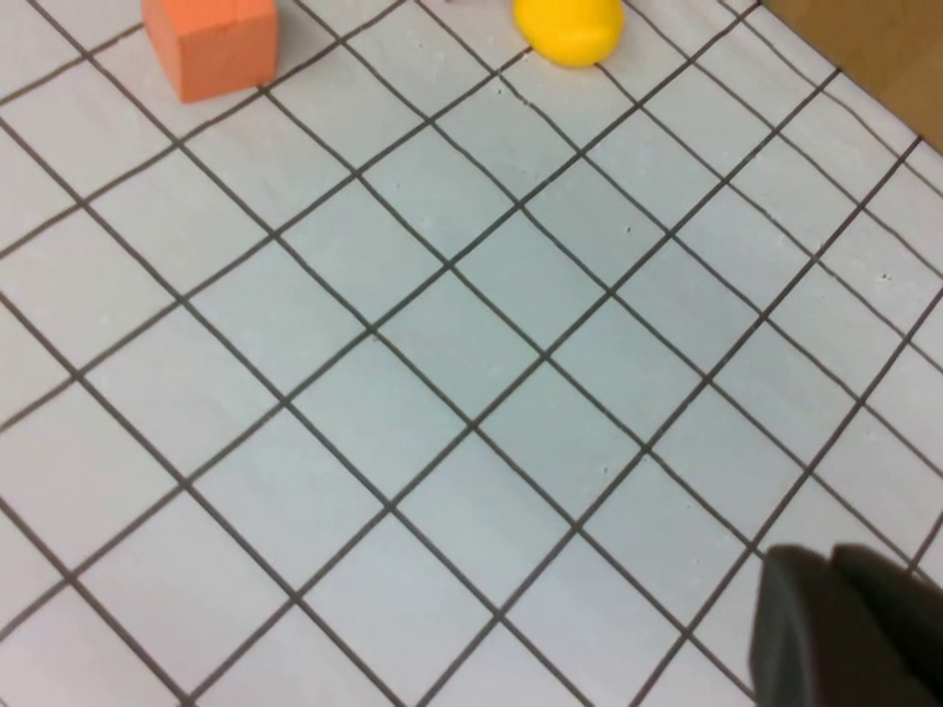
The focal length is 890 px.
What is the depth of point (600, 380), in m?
0.32
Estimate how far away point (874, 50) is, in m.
0.40
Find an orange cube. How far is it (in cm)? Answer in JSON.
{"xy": [211, 39], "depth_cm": 30.5}
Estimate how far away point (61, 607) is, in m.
0.25
